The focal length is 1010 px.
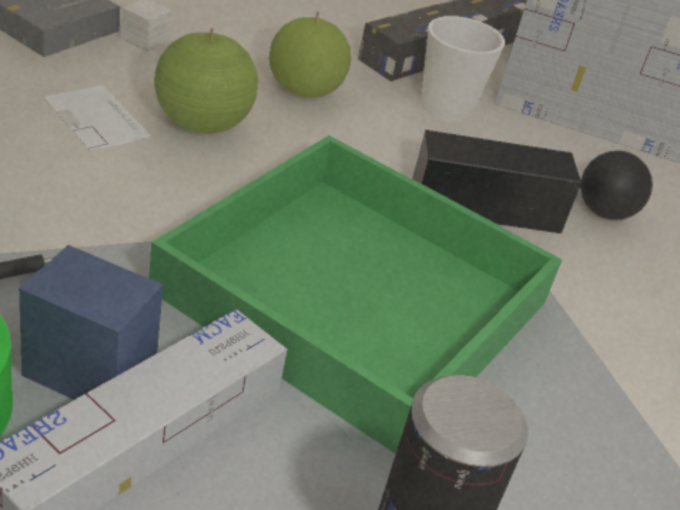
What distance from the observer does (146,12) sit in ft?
2.99

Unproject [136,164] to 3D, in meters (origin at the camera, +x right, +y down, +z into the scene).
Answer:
(-0.158, -0.070, 0.781)

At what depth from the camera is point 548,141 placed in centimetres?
91.9

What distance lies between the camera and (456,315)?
702 mm

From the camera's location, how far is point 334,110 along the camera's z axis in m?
0.90

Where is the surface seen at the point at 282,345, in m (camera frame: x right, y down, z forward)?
(-0.035, 0.055, 0.614)

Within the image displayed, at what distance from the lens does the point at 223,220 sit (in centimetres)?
69.6

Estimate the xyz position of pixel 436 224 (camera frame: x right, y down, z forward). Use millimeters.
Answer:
(72, -23, 752)

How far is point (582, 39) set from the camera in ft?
2.93

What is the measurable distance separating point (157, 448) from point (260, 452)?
0.213 feet

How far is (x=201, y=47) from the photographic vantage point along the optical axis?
786mm

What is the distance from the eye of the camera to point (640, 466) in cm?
62.5

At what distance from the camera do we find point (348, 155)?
2.535ft

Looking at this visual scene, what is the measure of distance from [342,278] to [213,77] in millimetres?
196
